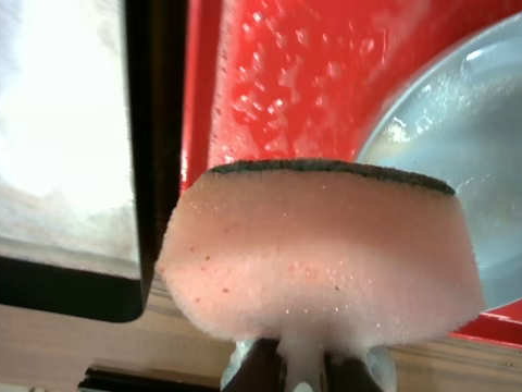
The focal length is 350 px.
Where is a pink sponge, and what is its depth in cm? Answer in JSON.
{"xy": [317, 256], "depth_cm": 7.1}
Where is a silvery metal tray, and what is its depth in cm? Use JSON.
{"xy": [46, 130], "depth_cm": 20.1}
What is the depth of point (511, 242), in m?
0.216
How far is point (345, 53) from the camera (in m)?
0.173
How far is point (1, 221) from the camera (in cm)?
24.1
